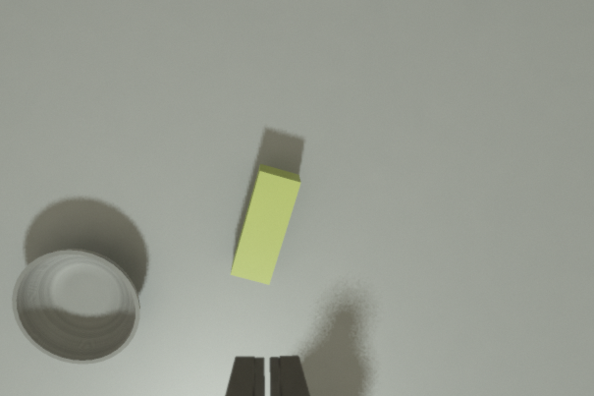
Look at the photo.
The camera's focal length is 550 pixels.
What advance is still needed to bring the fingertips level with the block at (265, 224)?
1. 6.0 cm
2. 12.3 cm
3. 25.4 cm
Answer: 3.
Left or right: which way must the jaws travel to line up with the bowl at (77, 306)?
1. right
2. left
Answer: 2.
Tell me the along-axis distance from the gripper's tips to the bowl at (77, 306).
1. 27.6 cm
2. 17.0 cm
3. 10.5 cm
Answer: 1.
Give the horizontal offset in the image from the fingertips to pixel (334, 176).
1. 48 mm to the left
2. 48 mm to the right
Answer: 2.
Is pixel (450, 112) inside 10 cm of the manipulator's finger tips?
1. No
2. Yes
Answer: 1.
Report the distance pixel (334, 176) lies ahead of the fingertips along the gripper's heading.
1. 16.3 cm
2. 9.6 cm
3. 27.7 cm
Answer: 3.
